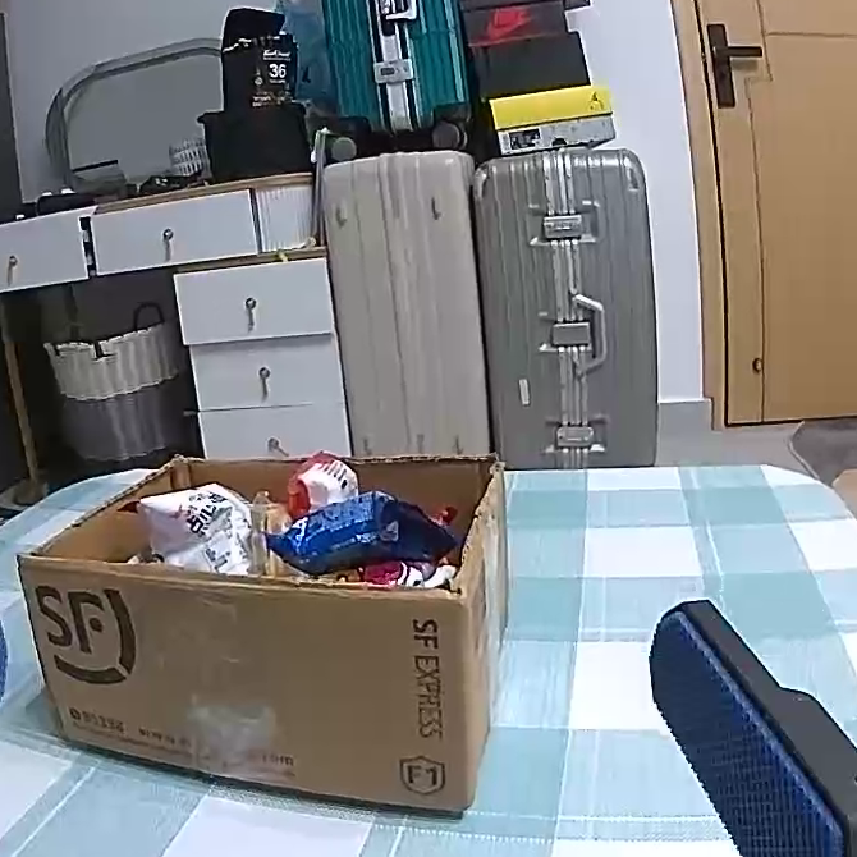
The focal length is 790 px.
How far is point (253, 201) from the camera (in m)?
1.873
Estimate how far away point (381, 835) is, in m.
0.311
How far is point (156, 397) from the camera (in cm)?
215.9
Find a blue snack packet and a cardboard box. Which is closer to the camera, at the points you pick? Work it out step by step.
Blue snack packet: at (358, 530), depth: about 36.6 cm
Cardboard box: at (344, 691), depth: about 31.1 cm
Comparison: 31.1 < 36.6
Closer: cardboard box
